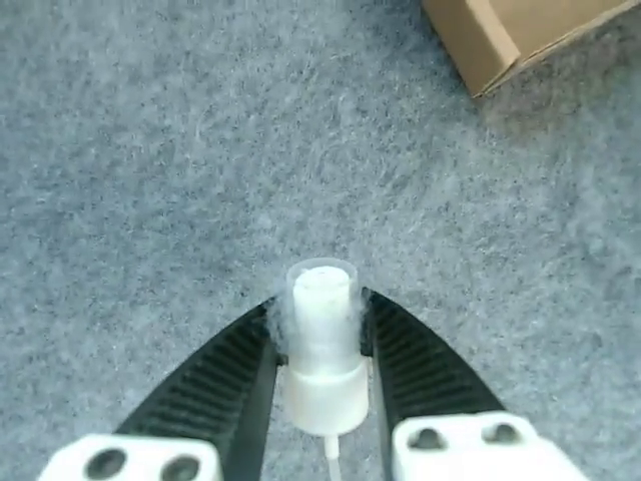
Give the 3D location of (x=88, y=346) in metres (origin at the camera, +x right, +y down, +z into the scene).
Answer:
(-0.103, 0.047, 0.202)

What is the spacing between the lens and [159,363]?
199 mm

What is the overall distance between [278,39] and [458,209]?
9.8cm

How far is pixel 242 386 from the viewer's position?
3.77 inches

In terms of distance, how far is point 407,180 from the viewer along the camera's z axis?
0.180 m

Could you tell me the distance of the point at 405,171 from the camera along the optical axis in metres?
0.180

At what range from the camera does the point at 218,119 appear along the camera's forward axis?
0.606 feet

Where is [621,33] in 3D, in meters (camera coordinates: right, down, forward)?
(0.112, -0.077, 0.167)

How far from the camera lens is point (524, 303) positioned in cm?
18.2

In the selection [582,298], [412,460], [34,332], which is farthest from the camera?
[34,332]

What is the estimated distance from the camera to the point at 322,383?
0.396ft

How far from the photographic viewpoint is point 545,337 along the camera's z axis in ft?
0.599

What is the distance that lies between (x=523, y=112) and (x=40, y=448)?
25.6 cm

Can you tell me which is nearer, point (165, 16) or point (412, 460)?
point (412, 460)

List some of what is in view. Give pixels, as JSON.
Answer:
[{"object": "cardboard box", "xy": [521, 30]}]

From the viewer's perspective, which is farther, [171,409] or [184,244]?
[184,244]

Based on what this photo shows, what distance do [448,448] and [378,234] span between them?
0.381 feet

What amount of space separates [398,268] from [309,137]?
0.209ft
